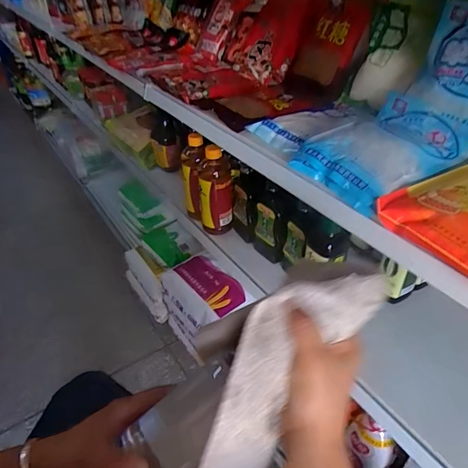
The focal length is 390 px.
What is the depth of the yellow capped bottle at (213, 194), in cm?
89.8
